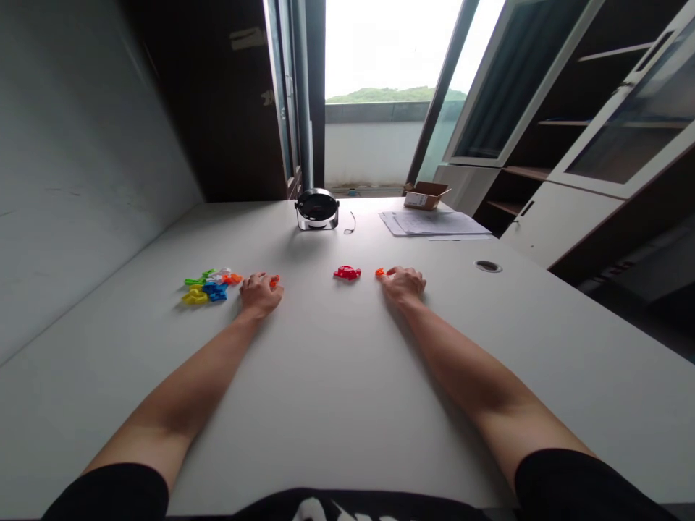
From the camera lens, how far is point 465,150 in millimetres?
1889

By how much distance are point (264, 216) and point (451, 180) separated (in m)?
1.699

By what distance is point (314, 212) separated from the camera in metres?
0.761

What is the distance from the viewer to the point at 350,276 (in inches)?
23.73

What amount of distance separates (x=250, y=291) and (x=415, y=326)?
0.348 meters

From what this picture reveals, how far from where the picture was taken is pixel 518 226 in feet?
5.872

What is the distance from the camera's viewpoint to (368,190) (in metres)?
3.132

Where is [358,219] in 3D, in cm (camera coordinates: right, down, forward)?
(4.1, -22.2, 92.7)

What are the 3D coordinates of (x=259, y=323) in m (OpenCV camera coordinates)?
(-0.172, 0.164, 0.420)

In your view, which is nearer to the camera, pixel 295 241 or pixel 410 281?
pixel 410 281

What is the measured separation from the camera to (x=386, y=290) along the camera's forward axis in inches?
20.93

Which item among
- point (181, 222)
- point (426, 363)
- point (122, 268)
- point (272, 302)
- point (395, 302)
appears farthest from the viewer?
point (181, 222)

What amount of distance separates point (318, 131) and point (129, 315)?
1.980 m

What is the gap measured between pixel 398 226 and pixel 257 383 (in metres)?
0.762

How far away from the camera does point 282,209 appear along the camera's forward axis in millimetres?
1004

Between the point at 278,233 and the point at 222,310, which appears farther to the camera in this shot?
the point at 278,233

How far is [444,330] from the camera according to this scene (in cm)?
41.8

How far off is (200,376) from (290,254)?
46.6 centimetres

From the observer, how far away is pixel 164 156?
0.780 meters

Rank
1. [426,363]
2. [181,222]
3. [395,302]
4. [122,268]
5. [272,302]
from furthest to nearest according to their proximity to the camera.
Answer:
1. [181,222]
2. [122,268]
3. [395,302]
4. [272,302]
5. [426,363]

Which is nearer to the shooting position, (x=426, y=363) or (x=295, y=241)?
(x=426, y=363)

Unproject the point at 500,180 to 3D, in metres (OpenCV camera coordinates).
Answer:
(2.000, -1.413, 3.331)

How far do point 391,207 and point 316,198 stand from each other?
1.438 ft
